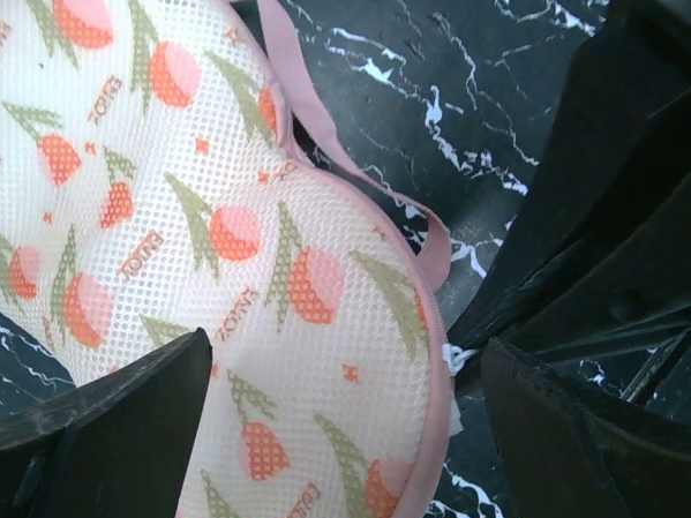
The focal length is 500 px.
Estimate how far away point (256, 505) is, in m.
0.173
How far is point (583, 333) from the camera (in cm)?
12.7
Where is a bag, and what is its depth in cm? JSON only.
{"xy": [122, 201], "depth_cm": 20.5}
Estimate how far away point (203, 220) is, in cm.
20.0
